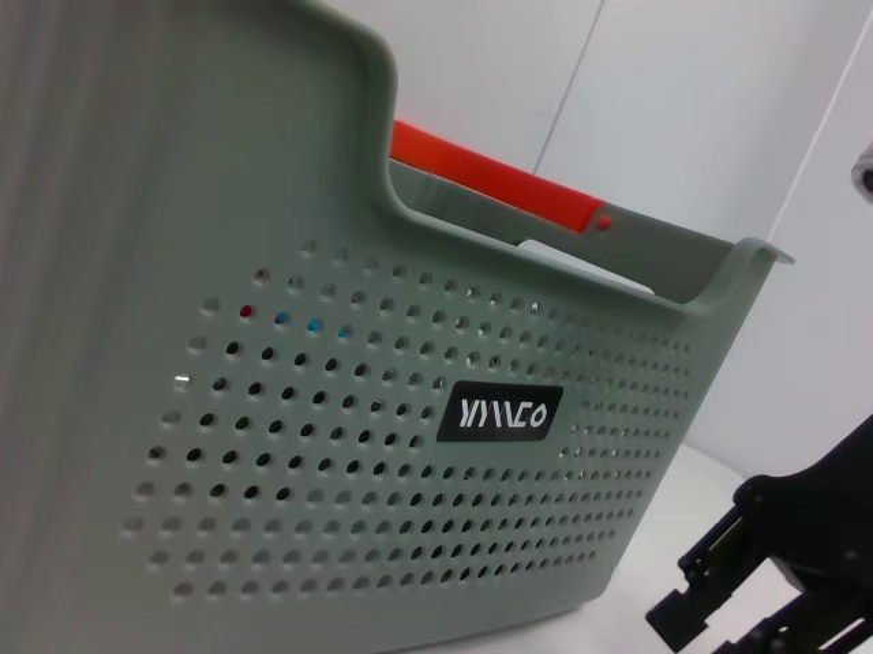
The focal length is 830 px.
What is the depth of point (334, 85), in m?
0.197
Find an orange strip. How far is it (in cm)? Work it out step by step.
Pixel: (423, 150)
Edges: (487, 193), (499, 163)
Size in the image = sqrt((499 - 487)**2 + (193 - 163)**2) = 32 px
True size ~ 2.1 cm
Distance = focal length * true size / size in the image = 830 * 2.1 / 32 = 54.5 cm
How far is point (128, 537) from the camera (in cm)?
21.5
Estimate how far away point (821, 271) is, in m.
0.858
